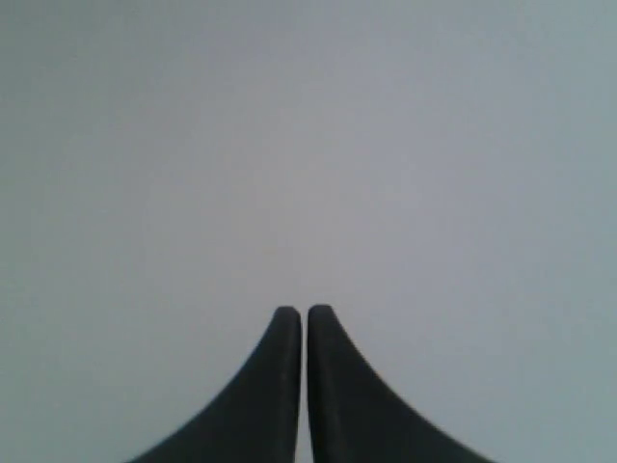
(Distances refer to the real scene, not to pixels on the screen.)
<question>Let me check the distance from the spot at pixel (327, 102) to the spot at pixel (401, 40).</question>
<answer>~8.4 centimetres.</answer>
<question>What depth does the camera see the spot at pixel (327, 102) at?</question>
<answer>~40.0 centimetres.</answer>
<question>How far away from the viewer does the spot at pixel (67, 151) sit?</question>
<answer>~39.0 centimetres.</answer>
